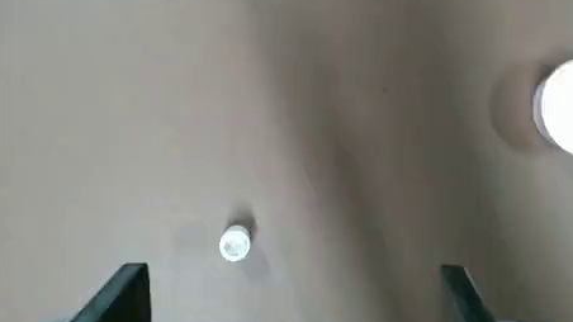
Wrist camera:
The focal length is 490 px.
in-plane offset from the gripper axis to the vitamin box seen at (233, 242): Left by 3.9 inches, then down by 5.7 inches.
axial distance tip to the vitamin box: 14.8 inches.
